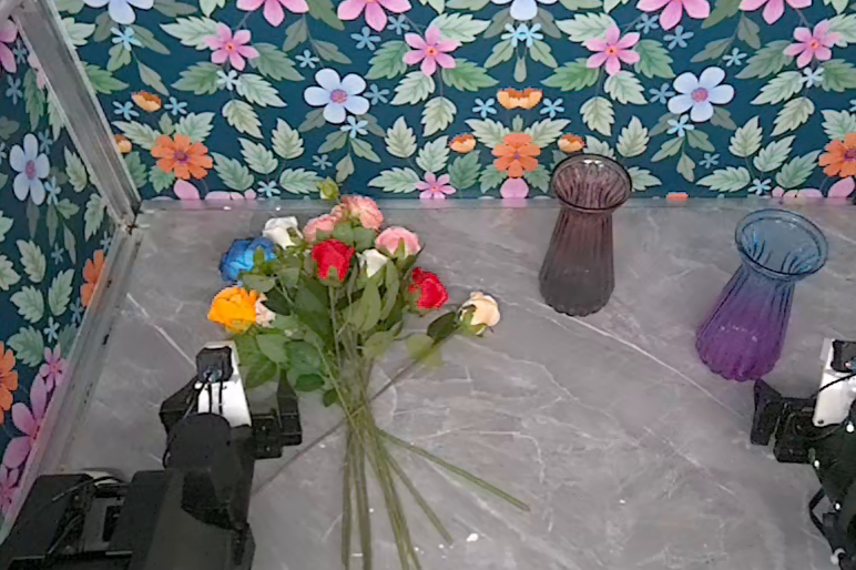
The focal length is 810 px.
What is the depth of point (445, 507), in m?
0.931
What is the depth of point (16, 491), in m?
0.989
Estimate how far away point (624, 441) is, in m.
0.979
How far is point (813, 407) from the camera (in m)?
0.827
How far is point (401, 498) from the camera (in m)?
0.931
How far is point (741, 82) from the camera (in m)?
1.102
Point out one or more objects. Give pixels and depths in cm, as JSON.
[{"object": "red artificial rose", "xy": [328, 255], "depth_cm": 104.4}, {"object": "blue artificial flower", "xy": [237, 262], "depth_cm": 103.7}, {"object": "orange yellow artificial rose", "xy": [235, 308], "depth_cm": 104.9}, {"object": "purple blue ribbed glass vase", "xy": [743, 334], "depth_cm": 96.7}]
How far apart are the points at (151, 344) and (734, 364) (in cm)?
75.3
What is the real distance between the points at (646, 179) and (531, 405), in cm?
42.2
